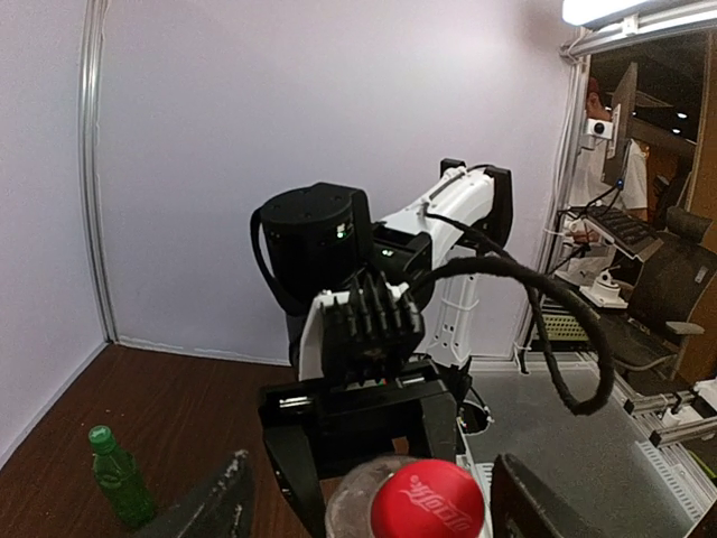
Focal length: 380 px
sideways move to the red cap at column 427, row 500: 1.4 cm to the right
